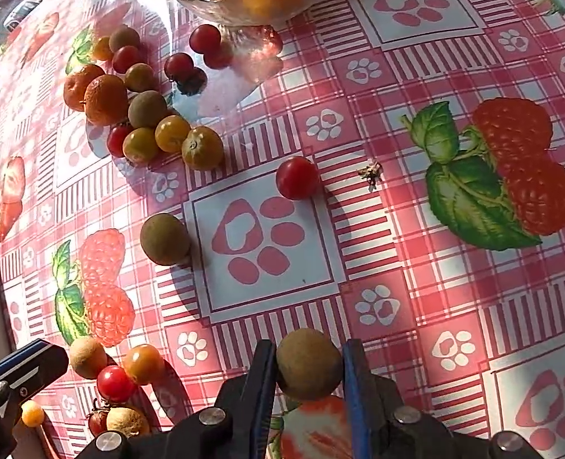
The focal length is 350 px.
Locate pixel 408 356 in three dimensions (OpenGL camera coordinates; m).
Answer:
(0.054, -0.055, -0.135)

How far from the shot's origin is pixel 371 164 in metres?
0.157

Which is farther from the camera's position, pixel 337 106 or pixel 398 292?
pixel 337 106

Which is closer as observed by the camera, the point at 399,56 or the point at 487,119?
the point at 487,119

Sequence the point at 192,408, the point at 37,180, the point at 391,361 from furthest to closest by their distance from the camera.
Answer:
the point at 37,180
the point at 192,408
the point at 391,361

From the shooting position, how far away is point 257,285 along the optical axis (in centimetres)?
16.2

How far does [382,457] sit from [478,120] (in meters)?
0.154

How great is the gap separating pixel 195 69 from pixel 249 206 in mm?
108

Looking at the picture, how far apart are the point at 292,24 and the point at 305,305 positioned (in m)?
0.168

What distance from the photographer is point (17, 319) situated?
0.223 meters

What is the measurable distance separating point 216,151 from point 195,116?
43mm

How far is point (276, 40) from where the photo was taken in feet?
0.626

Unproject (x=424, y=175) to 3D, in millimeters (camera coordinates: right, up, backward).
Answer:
(65, 26, -148)

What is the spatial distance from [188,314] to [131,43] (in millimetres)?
206

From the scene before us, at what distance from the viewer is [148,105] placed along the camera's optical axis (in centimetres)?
18.5

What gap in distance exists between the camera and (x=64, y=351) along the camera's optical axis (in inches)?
6.19

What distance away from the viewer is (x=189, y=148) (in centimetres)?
16.7

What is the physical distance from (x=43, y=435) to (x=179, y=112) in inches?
10.74

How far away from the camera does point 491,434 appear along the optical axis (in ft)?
0.376

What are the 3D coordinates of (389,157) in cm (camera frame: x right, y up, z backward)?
(5.0, 3.5, -15.5)

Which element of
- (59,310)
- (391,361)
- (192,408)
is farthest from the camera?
(59,310)

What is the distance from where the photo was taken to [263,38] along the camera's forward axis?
0.637 feet

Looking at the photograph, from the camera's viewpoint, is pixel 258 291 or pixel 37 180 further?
pixel 37 180
